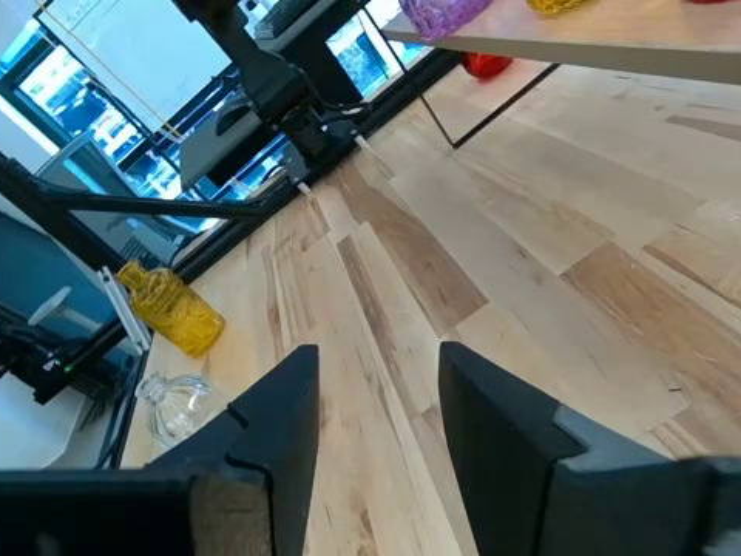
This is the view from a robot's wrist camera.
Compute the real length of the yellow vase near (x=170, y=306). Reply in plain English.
Estimated 5.2 inches.
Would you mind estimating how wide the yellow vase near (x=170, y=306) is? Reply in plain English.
Roughly 2.3 inches.
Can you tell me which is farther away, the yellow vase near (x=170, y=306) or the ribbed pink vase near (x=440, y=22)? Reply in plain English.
The yellow vase, I'd say.
